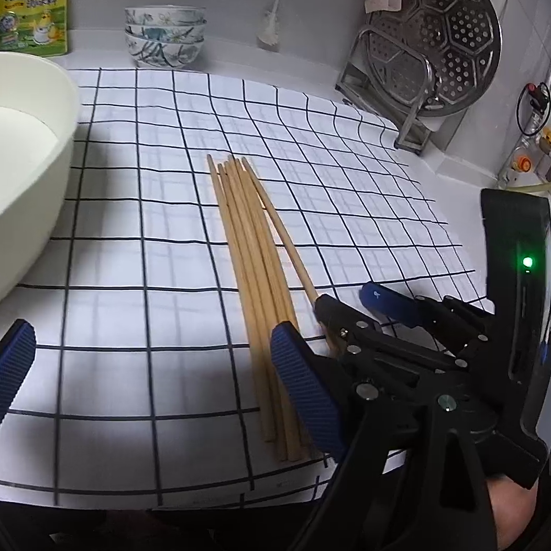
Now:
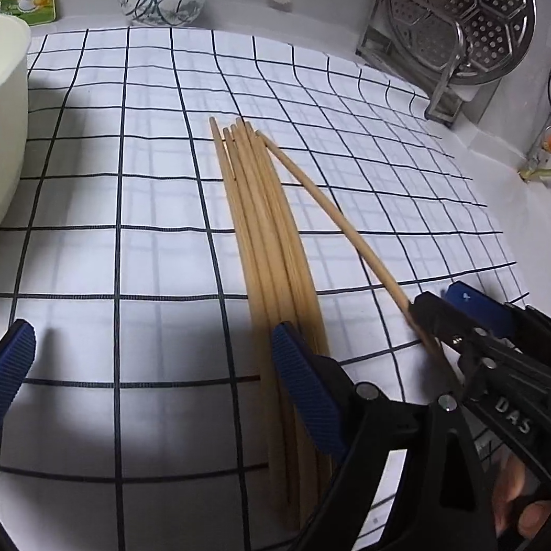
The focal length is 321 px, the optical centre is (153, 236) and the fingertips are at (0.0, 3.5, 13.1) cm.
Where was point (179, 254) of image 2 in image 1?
[188, 259]
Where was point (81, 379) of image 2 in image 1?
[123, 347]
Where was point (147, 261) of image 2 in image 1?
[165, 264]
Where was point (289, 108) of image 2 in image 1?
[271, 145]
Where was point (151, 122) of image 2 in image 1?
[160, 157]
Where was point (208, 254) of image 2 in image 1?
[208, 259]
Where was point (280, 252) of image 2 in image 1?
[262, 259]
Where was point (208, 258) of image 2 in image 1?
[208, 262]
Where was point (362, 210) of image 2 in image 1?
[327, 229]
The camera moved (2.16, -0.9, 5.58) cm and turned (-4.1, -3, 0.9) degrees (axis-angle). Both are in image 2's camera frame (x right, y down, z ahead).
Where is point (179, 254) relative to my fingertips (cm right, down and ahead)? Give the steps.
Match in image 1: (188, 259)
Lens distortion: small
Corrected for the turn = (188, 259) rotated by (4.1, 3, -0.9) degrees = (205, 235)
Disparity in x = 205 - 179 = 26 px
Pixels from centre = 205 - 153 = 52 px
Depth = (focal length * move right - pixels from centre * move ahead) / disparity = (321 * 2.16 - 52 * 5.58) / 26 = (693.36 - 290.16) / 26 = 403.2 / 26 = 15.5 cm
Right of the camera = (x - centre x) * depth / focal length = (179 - 153) * 15.5 / 321 = 1.3 cm
Down from the camera = (y - centre y) * depth / focal length = (254 - 236) * 15.5 / 321 = 0.9 cm
From the fingertips = (right, down, depth) - fingertips = (1.3, 0.9, 15.5) - (0.0, 3.5, 13.1) = (1.3, -2.6, 2.4) cm
Is that point where the fingertips would close? no
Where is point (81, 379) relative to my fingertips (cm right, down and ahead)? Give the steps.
Match in image 1: (123, 347)
Lens distortion: too large to triangulate
Estimated depth: about 11.7 cm
Right of the camera: about -2.9 cm
Down from the camera: about 5.8 cm
From the fingertips = (right, down, depth) - fingertips = (-2.9, 5.8, 11.7) - (0.0, 3.5, 13.1) = (-2.9, 2.3, -1.4) cm
Is that point where the fingertips would close? no
